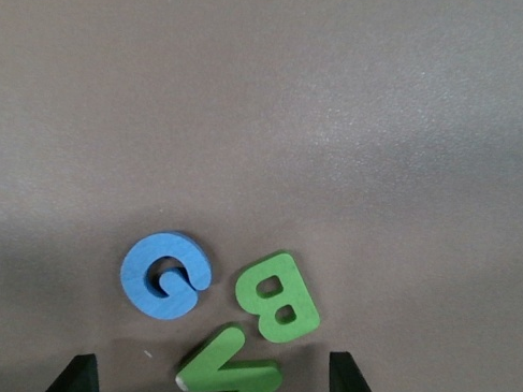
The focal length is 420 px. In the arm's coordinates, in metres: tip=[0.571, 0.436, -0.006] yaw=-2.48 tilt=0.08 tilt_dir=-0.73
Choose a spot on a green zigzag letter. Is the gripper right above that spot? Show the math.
Green zigzag letter: at (249, 381)
Where the gripper would land: (213, 362)
Offset right in the picture ~ 0.014 m
Offset up in the picture ~ -0.003 m
Picture right, in the arm's axes = (cos(yaw), sin(yaw)) = (cos(-2.48), sin(-2.48)) = (-0.789, -0.614)
Picture up, in the arm's axes = (-sin(yaw), cos(yaw)) = (0.614, -0.789)
Move = offset right * picture right + offset up * picture up = 0.014 * (-0.789, -0.614) + (-0.003) * (0.614, -0.789) = (-0.013, -0.006) m
Goal = tip + move = (0.571, 0.436) + (-0.013, -0.006) = (0.558, 0.430) m
Distance to move = sqrt((-0.013)**2 + (-0.006)**2) = 0.014 m
Lined up (within 0.02 m)? 0.014 < 0.02, so yes
